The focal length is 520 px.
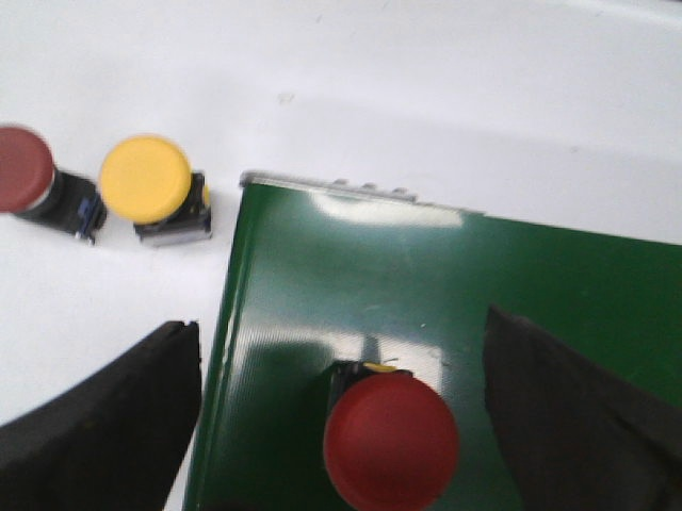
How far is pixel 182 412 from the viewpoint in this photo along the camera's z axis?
107 millimetres

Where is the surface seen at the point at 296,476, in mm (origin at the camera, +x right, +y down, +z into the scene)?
(-18, 98, 211)

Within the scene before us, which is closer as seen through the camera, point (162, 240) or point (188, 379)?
point (188, 379)

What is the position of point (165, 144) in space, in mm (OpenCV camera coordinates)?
(-77, -38, 229)

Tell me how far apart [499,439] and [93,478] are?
76mm

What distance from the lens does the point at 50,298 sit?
11.18 inches

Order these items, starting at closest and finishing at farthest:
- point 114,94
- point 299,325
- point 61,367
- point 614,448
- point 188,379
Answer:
point 614,448 → point 188,379 → point 299,325 → point 61,367 → point 114,94

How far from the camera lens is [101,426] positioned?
0.251 feet

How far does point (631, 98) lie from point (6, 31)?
387 millimetres

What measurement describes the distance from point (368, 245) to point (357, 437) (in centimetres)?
10.2

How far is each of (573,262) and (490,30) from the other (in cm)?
17.6

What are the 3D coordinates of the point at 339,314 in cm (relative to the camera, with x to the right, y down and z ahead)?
(-0.1, 3.6, 22.5)

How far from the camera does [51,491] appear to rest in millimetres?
65

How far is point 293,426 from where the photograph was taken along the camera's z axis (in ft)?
0.704

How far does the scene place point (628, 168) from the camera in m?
0.326

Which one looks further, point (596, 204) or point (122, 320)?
point (596, 204)

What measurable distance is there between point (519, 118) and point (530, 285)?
0.448ft

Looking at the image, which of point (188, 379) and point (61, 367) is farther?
point (61, 367)

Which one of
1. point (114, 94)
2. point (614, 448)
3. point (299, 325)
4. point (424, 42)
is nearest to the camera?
point (614, 448)

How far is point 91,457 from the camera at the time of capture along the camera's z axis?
0.242ft

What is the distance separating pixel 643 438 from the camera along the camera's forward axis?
2.72 inches

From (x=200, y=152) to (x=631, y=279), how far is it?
0.234 meters

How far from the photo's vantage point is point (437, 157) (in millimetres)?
318
